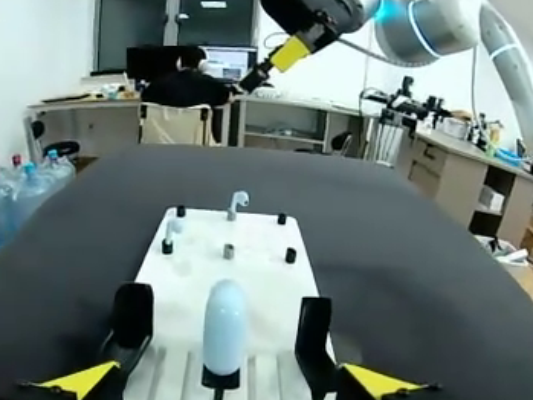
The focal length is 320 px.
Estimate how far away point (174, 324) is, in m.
0.230
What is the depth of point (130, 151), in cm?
65.6
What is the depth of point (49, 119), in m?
2.496
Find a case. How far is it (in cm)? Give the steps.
Position in the image: (225, 329)
Edges: (222, 376), (228, 280)
Apparent span = sqrt((228 - 222)^2 + (376 - 280)^2) = 96 px
Physical span ≈ 5.4 cm
Distance = focal length * physical span / apparent span = 320 * 5.4 / 96 = 18.0 cm
